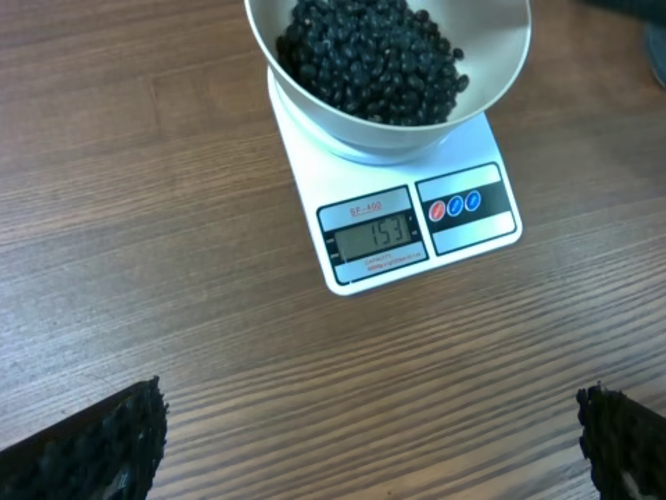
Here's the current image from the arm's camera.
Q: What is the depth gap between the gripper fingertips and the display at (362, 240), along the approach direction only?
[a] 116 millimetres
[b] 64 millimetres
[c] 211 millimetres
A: [c] 211 millimetres
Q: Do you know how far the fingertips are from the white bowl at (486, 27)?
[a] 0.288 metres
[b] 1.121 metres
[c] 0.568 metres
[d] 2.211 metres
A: [a] 0.288 metres
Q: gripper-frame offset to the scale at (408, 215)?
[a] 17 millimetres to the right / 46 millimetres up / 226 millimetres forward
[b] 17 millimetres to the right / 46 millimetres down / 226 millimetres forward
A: [b] 17 millimetres to the right / 46 millimetres down / 226 millimetres forward
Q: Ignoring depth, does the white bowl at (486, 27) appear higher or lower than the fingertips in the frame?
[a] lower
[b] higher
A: [b] higher
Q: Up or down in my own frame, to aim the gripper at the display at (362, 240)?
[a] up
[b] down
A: [b] down
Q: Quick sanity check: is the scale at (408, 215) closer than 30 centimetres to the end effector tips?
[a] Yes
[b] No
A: [a] Yes
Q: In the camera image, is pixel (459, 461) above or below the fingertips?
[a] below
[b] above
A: [a] below
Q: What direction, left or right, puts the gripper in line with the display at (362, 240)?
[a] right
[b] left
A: [b] left
